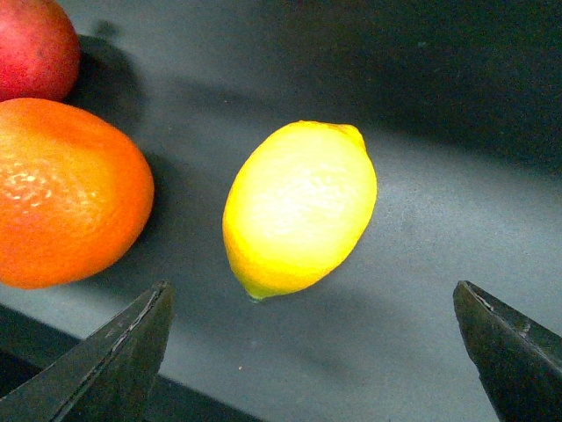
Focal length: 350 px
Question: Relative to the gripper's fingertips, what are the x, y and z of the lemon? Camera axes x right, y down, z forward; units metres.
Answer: (-0.001, -0.026, 0.033)

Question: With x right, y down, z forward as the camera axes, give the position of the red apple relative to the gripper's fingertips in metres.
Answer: (-0.139, -0.113, 0.088)

